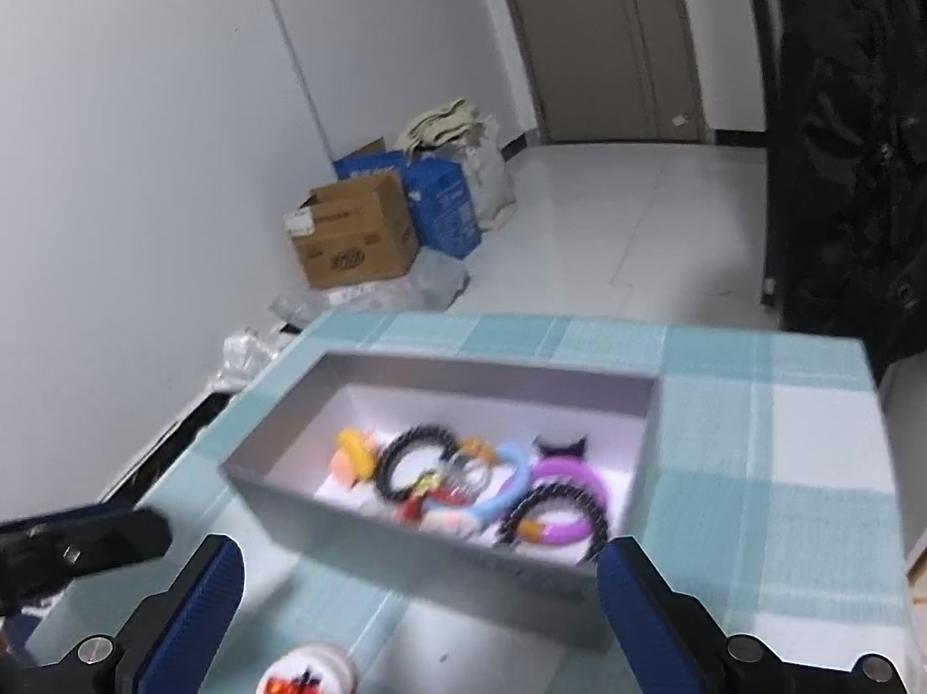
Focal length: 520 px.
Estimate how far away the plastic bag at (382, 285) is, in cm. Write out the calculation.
Actual size ≈ 48.7 cm
Endpoints: (276, 299), (467, 275)
Apparent size = √((467 - 276)² + (299 - 275)²) = 193 px
Depth = focal length · actual size / apparent size = 520 · 48.7 / 193 = 131.2 cm
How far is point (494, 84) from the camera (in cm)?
203.2
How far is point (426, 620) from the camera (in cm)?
20.7
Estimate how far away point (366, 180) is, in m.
1.18
